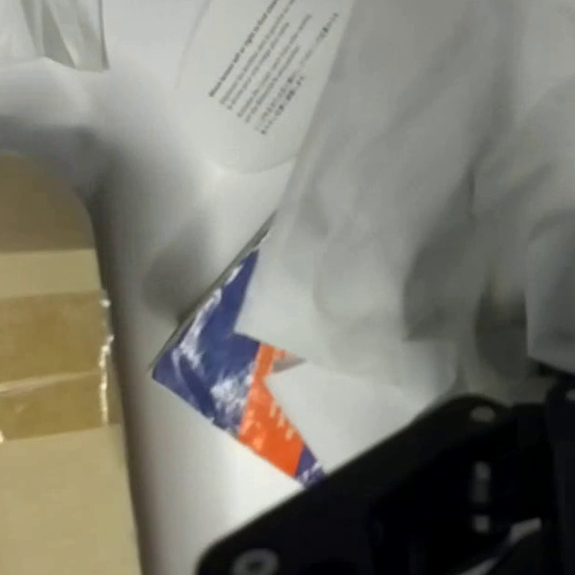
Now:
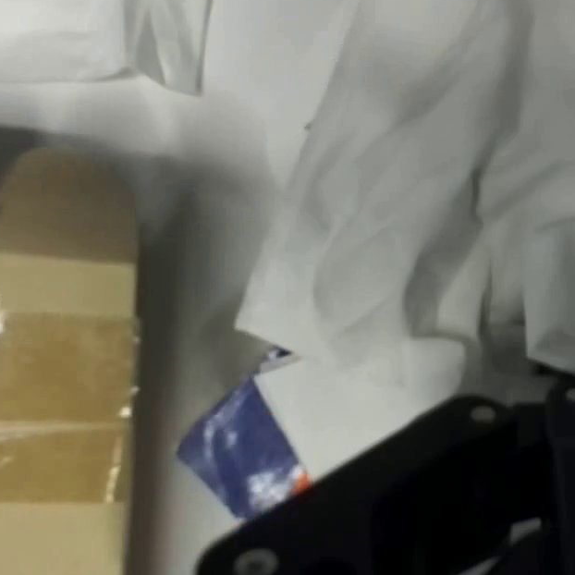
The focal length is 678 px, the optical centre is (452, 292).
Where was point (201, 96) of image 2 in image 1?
[108, 71]
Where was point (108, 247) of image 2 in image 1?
[70, 237]
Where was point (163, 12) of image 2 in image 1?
out of view
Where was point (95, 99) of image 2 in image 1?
[9, 81]
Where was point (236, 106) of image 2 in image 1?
[143, 80]
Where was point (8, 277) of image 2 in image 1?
out of view
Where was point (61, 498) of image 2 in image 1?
[69, 429]
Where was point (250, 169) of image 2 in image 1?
[165, 135]
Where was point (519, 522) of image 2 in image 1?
on the gripper
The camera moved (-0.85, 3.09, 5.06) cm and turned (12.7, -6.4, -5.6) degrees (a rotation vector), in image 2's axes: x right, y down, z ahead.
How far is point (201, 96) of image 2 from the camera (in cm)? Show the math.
Same point in image 1: (108, 71)
Lens distortion: small
Without the rotation = (108, 71) rotated by (-12.7, 6.4, 5.6) degrees = (226, 209)
Parallax in y = 209 − 96 = 113 px
Pixels from centre = 209 − 292 = -83 px
Depth = (focal length × move down − pixels from centre × move ahead) ÷ parallax = (678 × 3.09 − (-83) × 5.06) ÷ 113 = (2095.02 − (-419.98)) ÷ 113 = 2515 ÷ 113 = 22.3 cm
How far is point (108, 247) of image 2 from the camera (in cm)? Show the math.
Same point in image 1: (70, 237)
Lens distortion: small
Without the rotation = (70, 237) rotated by (-12.7, 6.4, 5.6) degrees = (164, 355)
Parallax in y = 355 − 247 = 108 px
Pixels from centre = 355 − 292 = 63 px
Depth = (focal length × move down − pixels from centre × move ahead) ÷ parallax = (678 × 3.09 − 63 × 5.06) ÷ 108 = (2095.02 − 318.78) ÷ 108 = 1776.24 ÷ 108 = 16.4 cm
